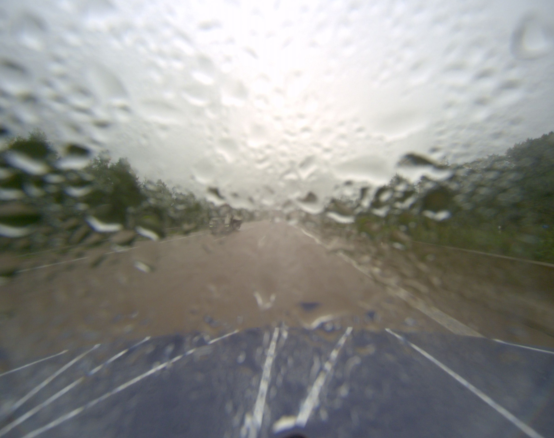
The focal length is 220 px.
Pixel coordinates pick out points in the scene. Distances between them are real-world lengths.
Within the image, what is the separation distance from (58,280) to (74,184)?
29.9 meters

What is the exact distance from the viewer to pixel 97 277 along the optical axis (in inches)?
263

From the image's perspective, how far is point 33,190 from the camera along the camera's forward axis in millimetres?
23091

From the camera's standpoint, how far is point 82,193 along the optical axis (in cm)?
2981

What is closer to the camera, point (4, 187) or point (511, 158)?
point (4, 187)

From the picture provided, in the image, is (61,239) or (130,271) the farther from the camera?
(61,239)

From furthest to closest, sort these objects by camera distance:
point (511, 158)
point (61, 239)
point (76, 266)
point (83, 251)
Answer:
point (511, 158) → point (61, 239) → point (83, 251) → point (76, 266)

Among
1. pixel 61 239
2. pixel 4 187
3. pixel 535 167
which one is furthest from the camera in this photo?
pixel 535 167

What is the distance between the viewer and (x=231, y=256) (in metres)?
9.62

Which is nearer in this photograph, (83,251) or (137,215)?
(83,251)

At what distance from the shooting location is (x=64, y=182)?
2793 cm

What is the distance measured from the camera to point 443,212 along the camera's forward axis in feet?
202

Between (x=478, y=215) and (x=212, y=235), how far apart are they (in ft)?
195

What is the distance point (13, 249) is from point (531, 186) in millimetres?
77240

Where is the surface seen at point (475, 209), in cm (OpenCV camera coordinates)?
(4659, -214, 5037)

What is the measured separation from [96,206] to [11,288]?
98.9 feet

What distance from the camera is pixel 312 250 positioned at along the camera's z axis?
10.6 meters

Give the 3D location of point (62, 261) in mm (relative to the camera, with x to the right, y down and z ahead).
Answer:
(-9592, 1898, 9612)

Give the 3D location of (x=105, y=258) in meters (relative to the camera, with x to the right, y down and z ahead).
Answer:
(-7.98, 1.85, 10.01)

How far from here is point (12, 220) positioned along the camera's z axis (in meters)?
20.7

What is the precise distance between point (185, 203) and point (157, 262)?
5769 centimetres

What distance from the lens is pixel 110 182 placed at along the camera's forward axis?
37.2m

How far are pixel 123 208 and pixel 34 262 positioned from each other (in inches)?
1338
